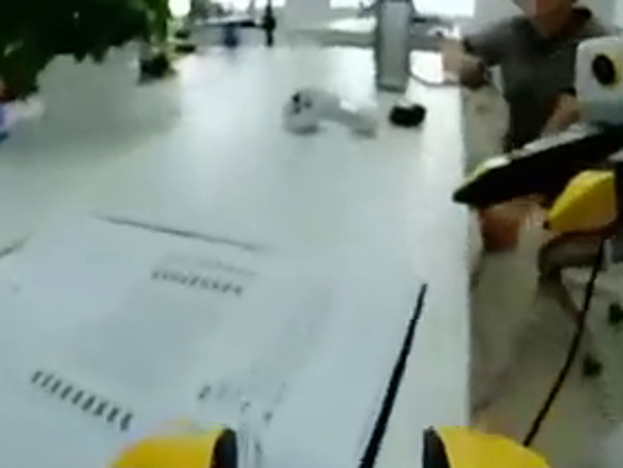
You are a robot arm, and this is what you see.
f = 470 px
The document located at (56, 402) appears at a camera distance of 18.6cm.
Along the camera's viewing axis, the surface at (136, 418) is 18.3cm out.
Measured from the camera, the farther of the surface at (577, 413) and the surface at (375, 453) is the surface at (577, 413).
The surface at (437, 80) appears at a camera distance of 100.6cm.
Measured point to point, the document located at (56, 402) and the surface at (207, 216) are 22.1cm apart.
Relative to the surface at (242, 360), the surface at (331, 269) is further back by 7.5cm.
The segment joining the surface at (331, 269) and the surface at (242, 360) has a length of 9.6cm.
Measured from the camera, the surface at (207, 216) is 38.3cm away.
